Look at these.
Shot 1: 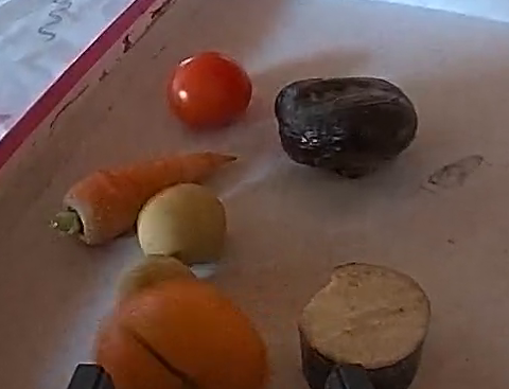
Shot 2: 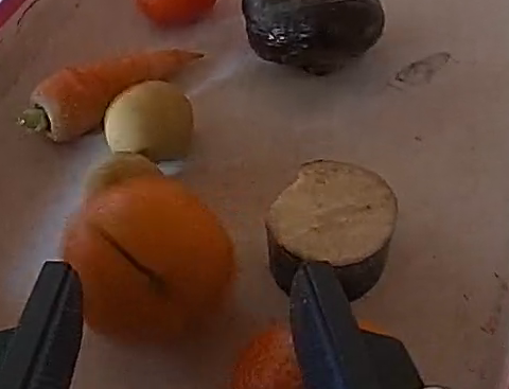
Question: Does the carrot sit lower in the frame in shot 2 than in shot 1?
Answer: no

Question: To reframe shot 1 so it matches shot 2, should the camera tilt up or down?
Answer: down

